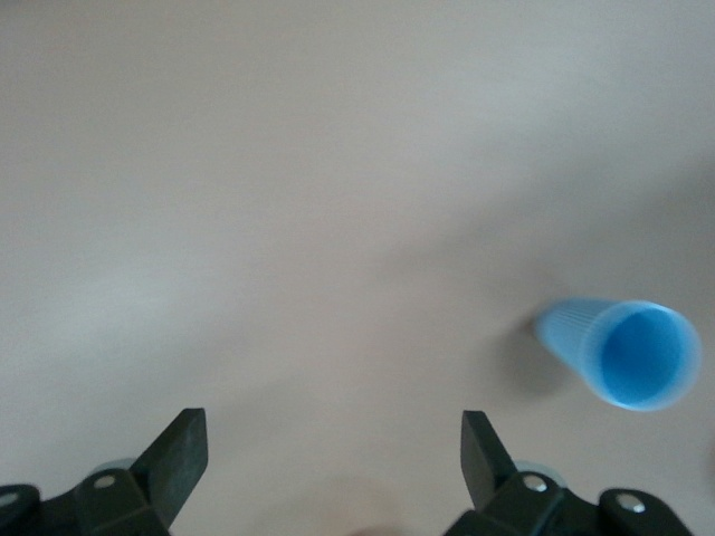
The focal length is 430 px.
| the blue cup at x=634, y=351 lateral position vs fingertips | Right: 25 centimetres |
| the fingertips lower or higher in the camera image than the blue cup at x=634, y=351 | Lower |
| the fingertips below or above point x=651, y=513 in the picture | Above |
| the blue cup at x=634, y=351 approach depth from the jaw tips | 21 centimetres |
